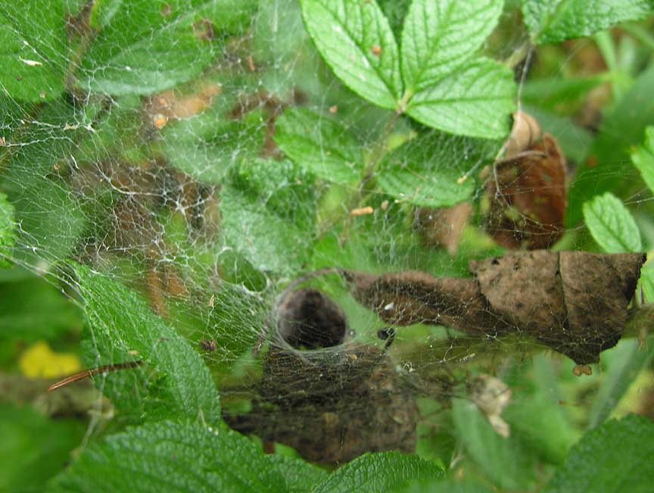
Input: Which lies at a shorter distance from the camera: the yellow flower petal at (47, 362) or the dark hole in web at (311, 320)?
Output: The dark hole in web.
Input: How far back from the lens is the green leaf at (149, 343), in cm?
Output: 14.1 centimetres.
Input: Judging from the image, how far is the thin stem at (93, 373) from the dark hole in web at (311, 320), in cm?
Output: 4.9 centimetres.
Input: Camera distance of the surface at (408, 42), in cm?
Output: 16.9 centimetres.
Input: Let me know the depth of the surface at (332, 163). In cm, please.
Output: 18.3 centimetres.
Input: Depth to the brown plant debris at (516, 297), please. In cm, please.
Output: 15.3 centimetres.
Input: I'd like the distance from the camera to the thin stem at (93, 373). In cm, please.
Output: 15.8 centimetres.
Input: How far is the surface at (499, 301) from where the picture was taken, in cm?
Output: 15.4 centimetres.
